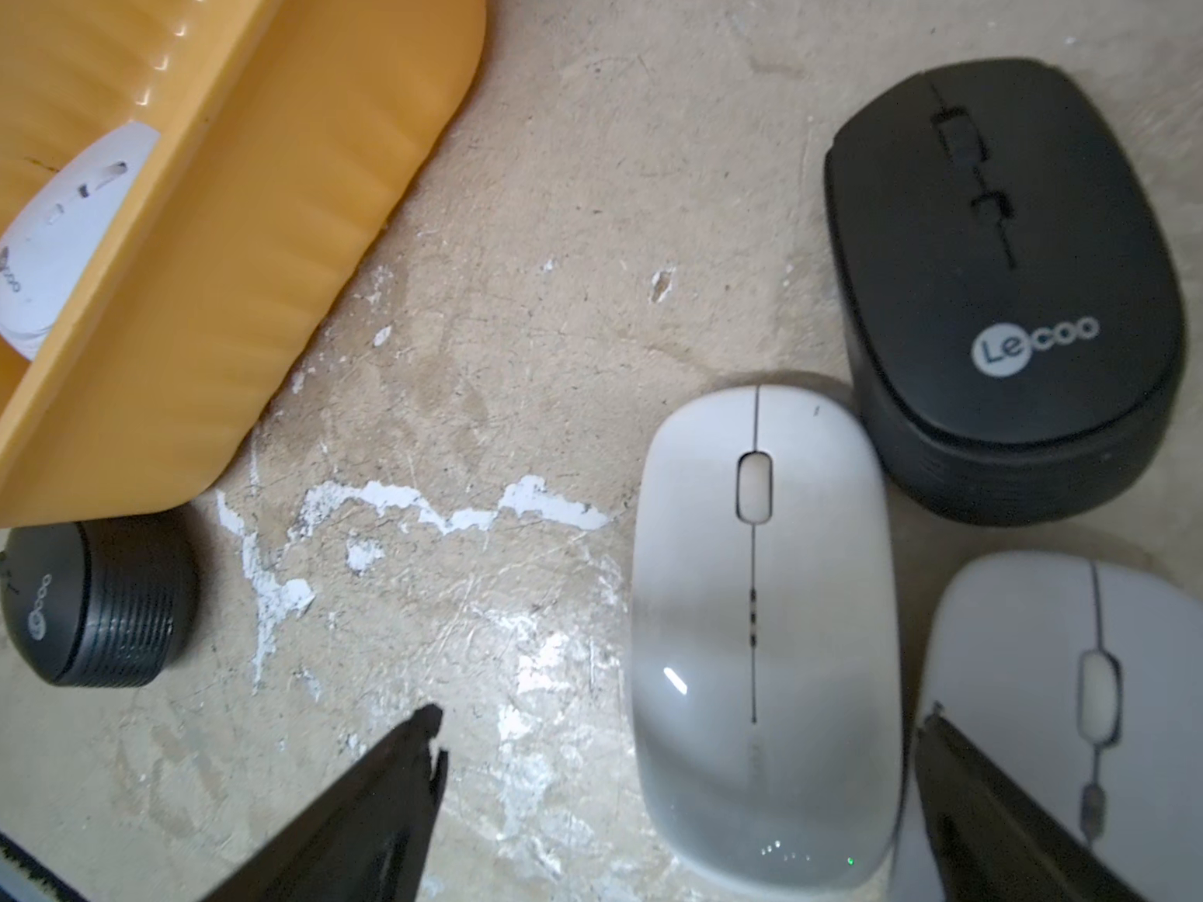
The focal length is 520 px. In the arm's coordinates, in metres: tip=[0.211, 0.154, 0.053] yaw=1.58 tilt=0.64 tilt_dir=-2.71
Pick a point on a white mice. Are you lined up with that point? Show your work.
White mice: pixel (766, 692)
Spot straight below the gripper: (693, 712)
Error right in the picture ≈ 0.016 m
Error up in the picture ≈ 0.005 m
Picture right, in the arm's axes = (cos(yaw), sin(yaw)) = (cos(1.58), sin(1.58)) = (-0.009, 1.000)
Picture up, in the arm's axes = (-sin(yaw), cos(yaw)) = (-1.000, -0.009)
Move = error right * picture right + error up * picture up = 0.016 * (-0.009, 1.000) + 0.005 * (-1.000, -0.009) = (-0.005, 0.016) m
Goal = tip + move = (0.211, 0.154) + (-0.005, 0.016) = (0.206, 0.170) m
Length of the move = sqrt((-0.005)^2 + 0.016^2) = 0.017 m
Lined up (within 0.02 m)? 0.017 < 0.02, so yes
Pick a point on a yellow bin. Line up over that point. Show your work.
Yellow bin: pixel (300, 91)
Spot straight below the gripper: (693, 712)
Error right in the picture ≈ -0.099 m
Error up in the picture ≈ 0.140 m
Picture right, in the arm's axes = (cos(yaw), sin(yaw)) = (cos(1.58), sin(1.58)) = (-0.009, 1.000)
Picture up, in the arm's axes = (-sin(yaw), cos(yaw)) = (-1.000, -0.009)
Move = error right * picture right + error up * picture up = -0.099 * (-0.009, 1.000) + 0.140 * (-1.000, -0.009) = (-0.139, -0.100) m
Goal = tip + move = (0.211, 0.154) + (-0.139, -0.100) = (0.072, 0.054) m
Length of the move = sqrt((-0.139)^2 + (-0.100)^2) = 0.171 m
Lined up before moving (within 0.02 m)? 0.171 >= 0.02, so no
